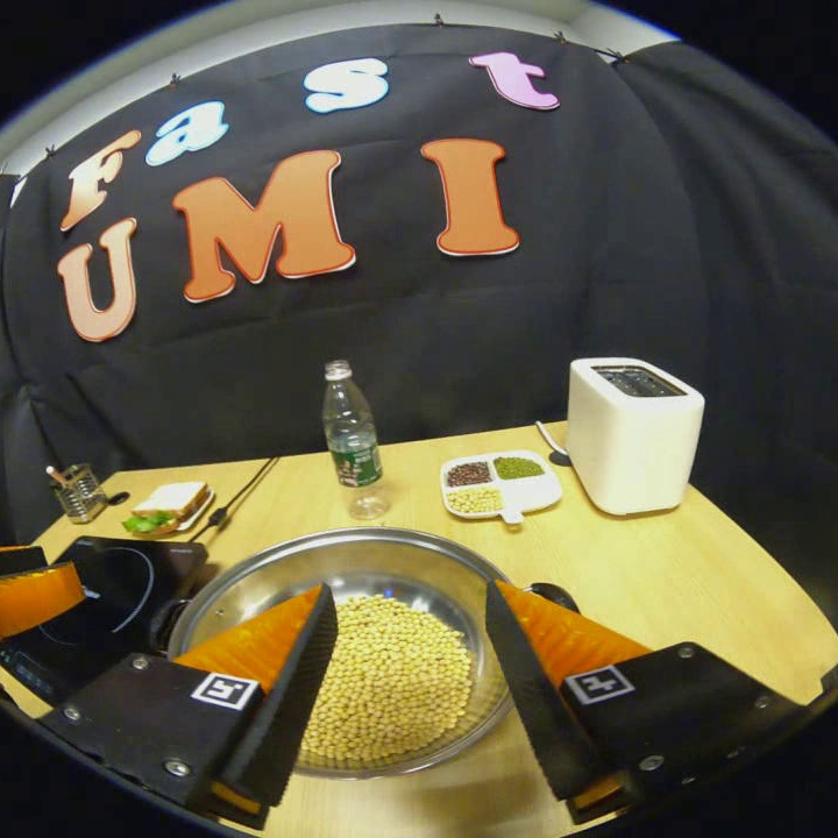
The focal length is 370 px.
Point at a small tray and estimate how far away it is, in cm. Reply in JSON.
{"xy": [528, 492], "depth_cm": 43.5}
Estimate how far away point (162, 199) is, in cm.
55.8
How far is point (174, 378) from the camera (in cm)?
72.7
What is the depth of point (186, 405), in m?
0.75
